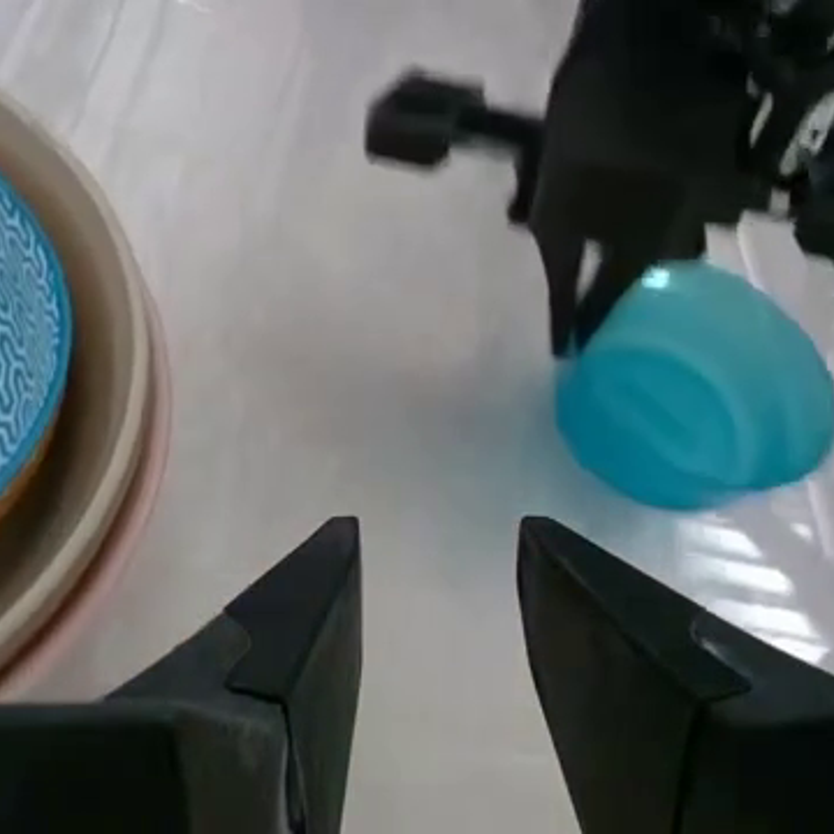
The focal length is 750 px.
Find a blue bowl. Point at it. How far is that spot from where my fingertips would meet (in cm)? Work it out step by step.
Where the fingertips would meet: pixel (440, 555), depth ≈ 11.0 cm
Blue bowl: pixel (696, 397), depth ≈ 30.3 cm
Forward = object depth − fingertip depth = 30.3 − 11.0 = 19.3 cm
Right of the fingertips ≈ 12.2 cm
Down from the fingertips ≈ -3.0 cm
Distance = √(forward² + right² + down²) = √(19.3² + 12.2² + (-3.0)²) = 23.0 cm
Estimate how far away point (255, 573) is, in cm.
23.6
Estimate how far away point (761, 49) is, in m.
0.202
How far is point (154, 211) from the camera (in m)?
0.303
